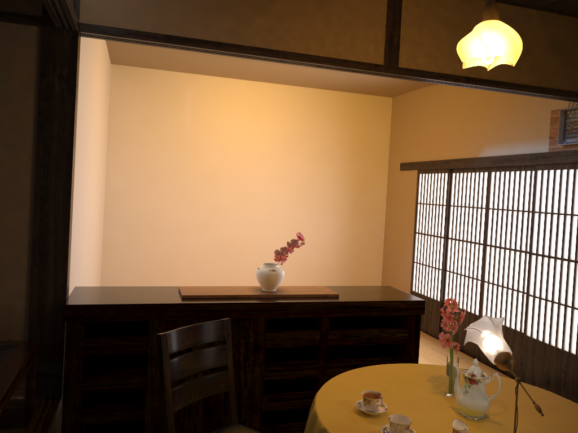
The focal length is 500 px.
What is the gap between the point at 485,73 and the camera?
3479 mm

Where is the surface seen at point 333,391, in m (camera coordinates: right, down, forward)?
(0.21, 0.91, 2.39)

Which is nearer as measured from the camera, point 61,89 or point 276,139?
point 61,89

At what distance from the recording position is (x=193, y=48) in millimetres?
2917

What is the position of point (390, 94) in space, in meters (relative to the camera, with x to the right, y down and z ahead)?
(1.41, -1.50, 6.97)

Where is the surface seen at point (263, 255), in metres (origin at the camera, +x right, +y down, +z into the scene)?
(-0.34, 0.72, 6.73)

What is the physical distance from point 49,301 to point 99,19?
1.57 meters

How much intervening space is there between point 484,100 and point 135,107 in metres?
4.06

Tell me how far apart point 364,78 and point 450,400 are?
448 cm

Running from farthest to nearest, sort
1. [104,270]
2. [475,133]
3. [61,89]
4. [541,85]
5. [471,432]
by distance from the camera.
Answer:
1. [104,270]
2. [475,133]
3. [541,85]
4. [61,89]
5. [471,432]

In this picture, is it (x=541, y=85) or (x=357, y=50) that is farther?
(x=541, y=85)

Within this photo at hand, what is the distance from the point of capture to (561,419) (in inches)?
87.2

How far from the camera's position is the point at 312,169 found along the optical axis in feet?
22.6

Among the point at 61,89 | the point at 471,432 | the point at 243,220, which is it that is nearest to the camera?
the point at 471,432

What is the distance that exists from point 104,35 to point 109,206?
12.2ft

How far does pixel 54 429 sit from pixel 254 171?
14.6 ft

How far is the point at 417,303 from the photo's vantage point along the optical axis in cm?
327

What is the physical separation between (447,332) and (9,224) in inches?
187

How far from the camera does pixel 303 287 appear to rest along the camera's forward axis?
340 cm

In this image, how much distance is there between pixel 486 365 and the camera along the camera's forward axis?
503cm

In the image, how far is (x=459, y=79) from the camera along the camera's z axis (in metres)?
3.41

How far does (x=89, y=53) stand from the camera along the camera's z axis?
3630mm

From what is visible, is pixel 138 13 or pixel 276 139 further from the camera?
pixel 276 139
